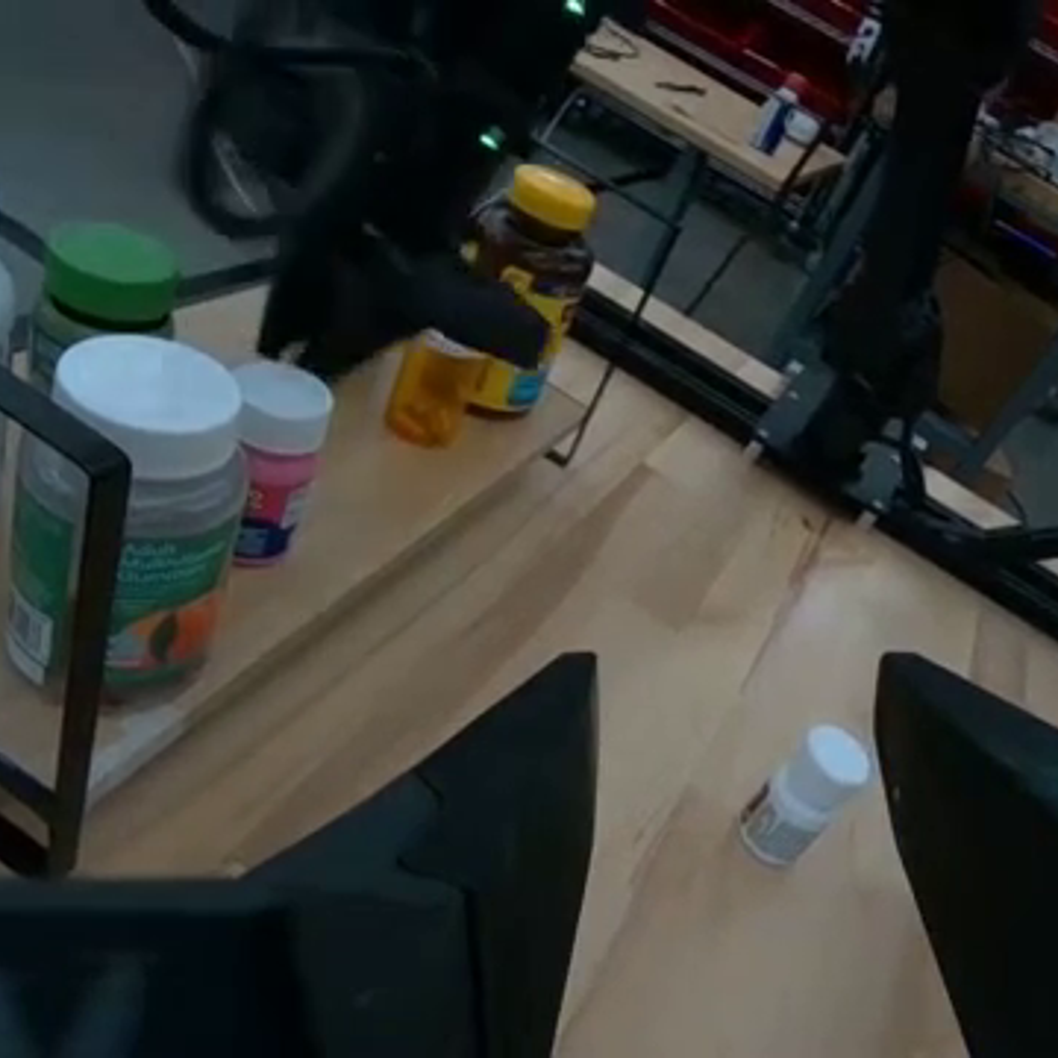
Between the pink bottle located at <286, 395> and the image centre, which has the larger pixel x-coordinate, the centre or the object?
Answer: the centre
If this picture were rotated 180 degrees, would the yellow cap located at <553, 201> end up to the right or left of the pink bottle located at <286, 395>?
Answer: left
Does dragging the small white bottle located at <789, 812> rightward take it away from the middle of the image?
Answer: yes
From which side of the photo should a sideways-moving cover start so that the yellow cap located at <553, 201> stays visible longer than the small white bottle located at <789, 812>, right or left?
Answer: right
